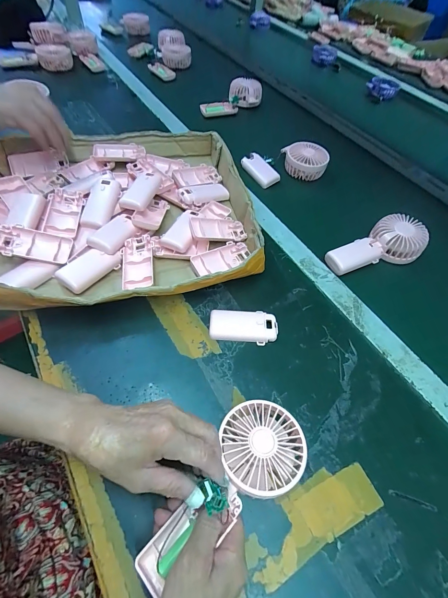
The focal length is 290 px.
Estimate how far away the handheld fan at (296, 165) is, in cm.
60.2
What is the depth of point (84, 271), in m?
0.394
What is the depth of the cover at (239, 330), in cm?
39.6
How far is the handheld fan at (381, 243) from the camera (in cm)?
47.8
